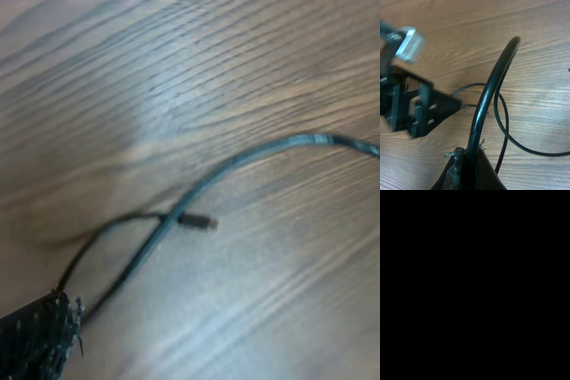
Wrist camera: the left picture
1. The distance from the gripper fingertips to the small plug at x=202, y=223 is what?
Something like 20.2 cm.
